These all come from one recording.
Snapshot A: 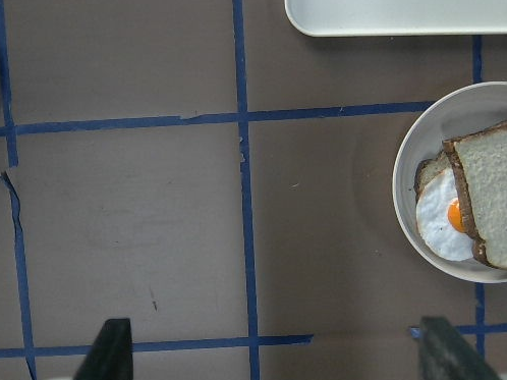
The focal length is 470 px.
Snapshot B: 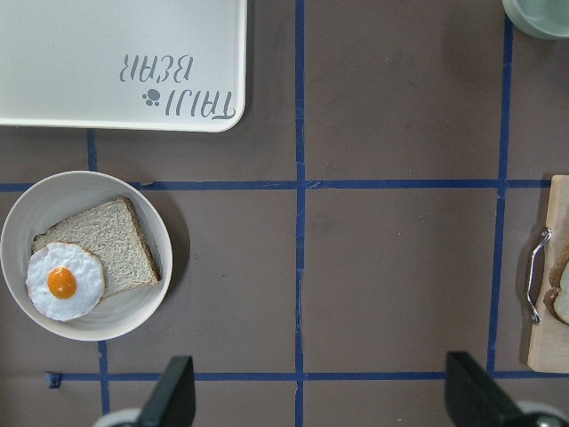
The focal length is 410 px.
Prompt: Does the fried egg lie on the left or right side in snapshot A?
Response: right

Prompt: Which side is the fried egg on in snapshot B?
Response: left

